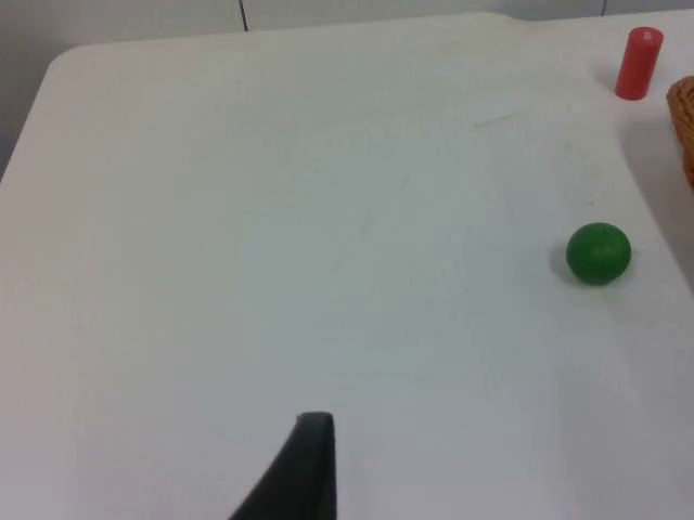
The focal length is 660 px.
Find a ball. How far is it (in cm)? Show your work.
Location: (596, 255)
Opposite edges: (599, 222), (599, 285)
Apparent size = 285 - 222 = 63 px
Physical size ~ 4.5 cm
Depth = focal length * physical size / apparent size = 660 * 4.5 / 63 = 47.1 cm
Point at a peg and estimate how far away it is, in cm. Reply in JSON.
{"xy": [639, 64], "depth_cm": 60.5}
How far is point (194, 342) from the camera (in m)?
0.47
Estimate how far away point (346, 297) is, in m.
0.49
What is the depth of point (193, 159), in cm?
60.1
